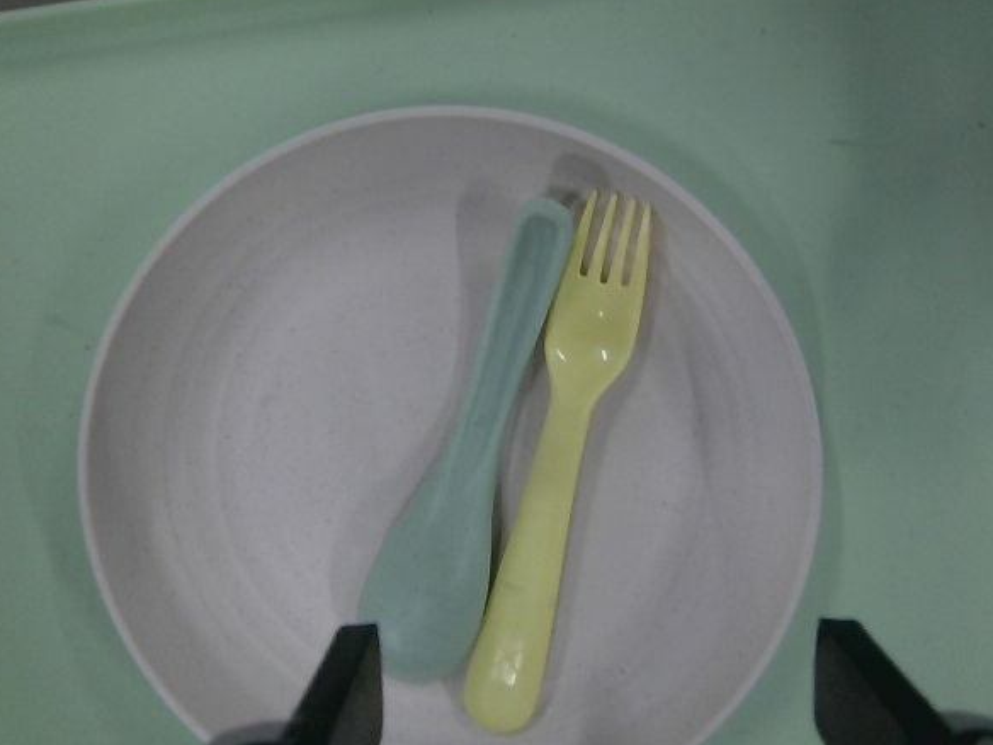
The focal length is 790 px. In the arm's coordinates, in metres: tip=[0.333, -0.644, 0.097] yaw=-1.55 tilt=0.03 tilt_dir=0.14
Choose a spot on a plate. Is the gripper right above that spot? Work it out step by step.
Plate: pixel (284, 359)
Spot straight below the gripper: (578, 545)
Error right in the picture ~ -0.085 m
Error up in the picture ~ 0.057 m
Picture right, in the arm's axes = (cos(yaw), sin(yaw)) = (cos(-1.55), sin(-1.55)) = (0.021, -1.000)
Picture up, in the arm's axes = (-sin(yaw), cos(yaw)) = (1.000, 0.021)
Move = error right * picture right + error up * picture up = -0.085 * (0.021, -1.000) + 0.057 * (1.000, 0.021) = (0.055, 0.086) m
New position = tip + move = (0.333, -0.644) + (0.055, 0.086) = (0.388, -0.558) m
Length of the move = sqrt(0.055**2 + 0.086**2) = 0.102 m
Lined up (within 0.02 m)? 0.102 >= 0.02, so no
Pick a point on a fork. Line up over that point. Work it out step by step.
Fork: pixel (594, 317)
Spot straight below the gripper: (578, 545)
Error right in the picture ~ 0.004 m
Error up in the picture ~ 0.068 m
Picture right, in the arm's axes = (cos(yaw), sin(yaw)) = (cos(-1.55), sin(-1.55)) = (0.021, -1.000)
Picture up, in the arm's axes = (-sin(yaw), cos(yaw)) = (1.000, 0.021)
Move = error right * picture right + error up * picture up = 0.004 * (0.021, -1.000) + 0.068 * (1.000, 0.021) = (0.068, -0.003) m
New position = tip + move = (0.333, -0.644) + (0.068, -0.003) = (0.401, -0.647) m
Length of the move = sqrt(0.068**2 + (-0.003)**2) = 0.068 m
Already lined up (within 0.02 m)? 0.068 >= 0.02, so no
